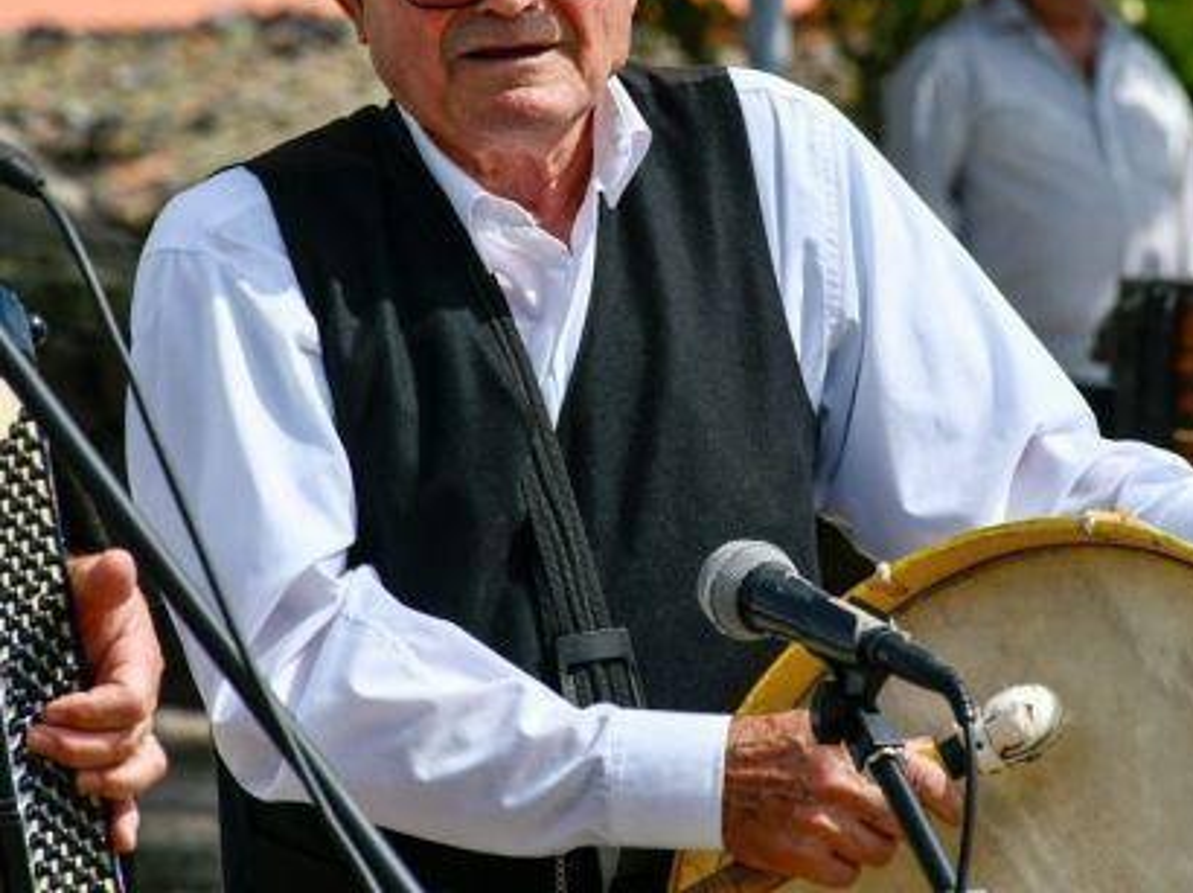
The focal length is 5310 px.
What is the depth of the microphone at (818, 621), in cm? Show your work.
Edges: (698, 601), (958, 676)
Real span across the line of sight ≈ 22.6 cm
Span in pixels = √((958 − 698)² + (676 − 601)²) = 271 px
Distance = focal length × real span / span in pixels = 5310 × 22.6 / 271 = 442.8 cm
